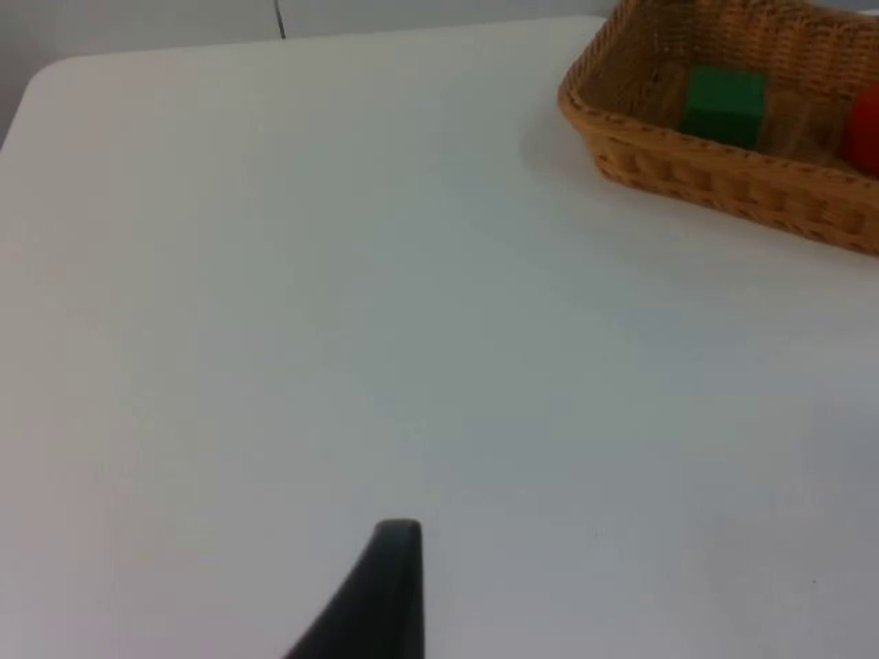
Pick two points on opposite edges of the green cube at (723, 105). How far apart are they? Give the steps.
Actual span ≈ 4.8 cm
Opposite edges: (686, 99), (762, 112)
Apparent span = √((762 - 686)² + (112 - 99)²) = 77 px
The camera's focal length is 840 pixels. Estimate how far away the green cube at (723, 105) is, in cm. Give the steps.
Depth = focal length · actual span / apparent span = 840 · 4.8 / 77 = 52.4 cm
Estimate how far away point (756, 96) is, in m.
0.550
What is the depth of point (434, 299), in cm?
53.4
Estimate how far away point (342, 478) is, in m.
0.453
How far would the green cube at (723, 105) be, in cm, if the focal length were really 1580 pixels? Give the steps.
Depth = focal length · actual span / apparent span = 1580 · 4.8 / 77 = 98.5 cm
